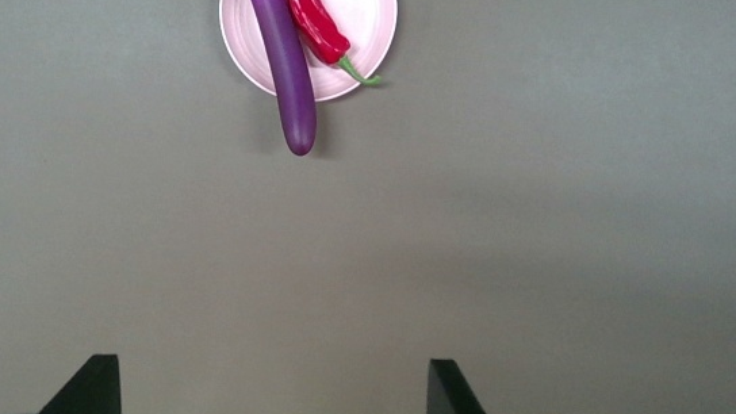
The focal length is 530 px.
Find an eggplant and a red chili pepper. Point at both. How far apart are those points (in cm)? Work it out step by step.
Eggplant: at (295, 96), depth ≈ 55.8 cm
Red chili pepper: at (319, 30), depth ≈ 57.6 cm
Offset in the image plane ≈ 8.1 cm
Depth offset = 57.6 - 55.8 = 1.8 cm
Distance = √(offset in the image plane² + depth offset²) = √(8.1² + 1.8²) = 8.3 cm
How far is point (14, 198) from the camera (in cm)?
65.7
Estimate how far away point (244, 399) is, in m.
0.70
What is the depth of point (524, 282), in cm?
65.9
